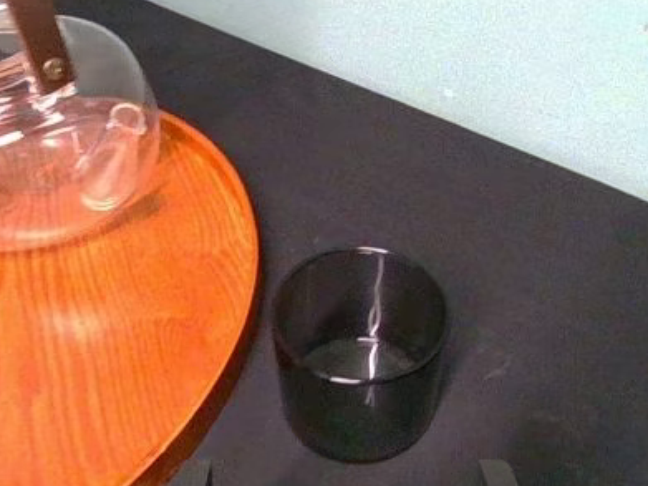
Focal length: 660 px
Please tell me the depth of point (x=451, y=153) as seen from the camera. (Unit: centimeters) about 39.7 cm
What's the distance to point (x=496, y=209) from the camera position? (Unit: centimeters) about 35.9 cm
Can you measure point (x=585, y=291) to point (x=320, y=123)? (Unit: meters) about 0.197 m
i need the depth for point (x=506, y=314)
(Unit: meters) about 0.306 m
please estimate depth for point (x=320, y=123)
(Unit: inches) about 16.7 in
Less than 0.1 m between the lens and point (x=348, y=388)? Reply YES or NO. NO
